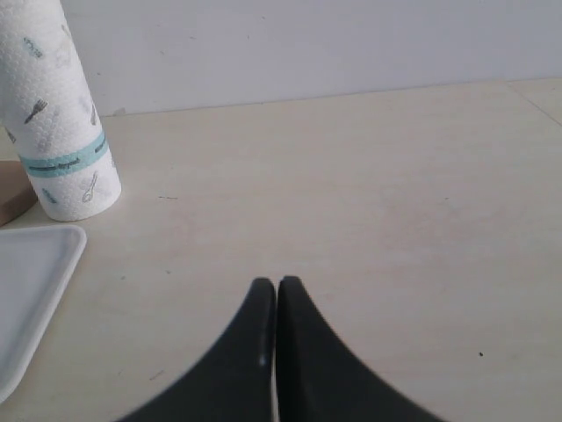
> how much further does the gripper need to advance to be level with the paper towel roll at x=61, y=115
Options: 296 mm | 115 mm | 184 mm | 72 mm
296 mm
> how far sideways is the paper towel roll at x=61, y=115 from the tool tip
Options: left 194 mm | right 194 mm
left 194 mm
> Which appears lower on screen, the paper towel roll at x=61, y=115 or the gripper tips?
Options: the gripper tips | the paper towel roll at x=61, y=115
the gripper tips
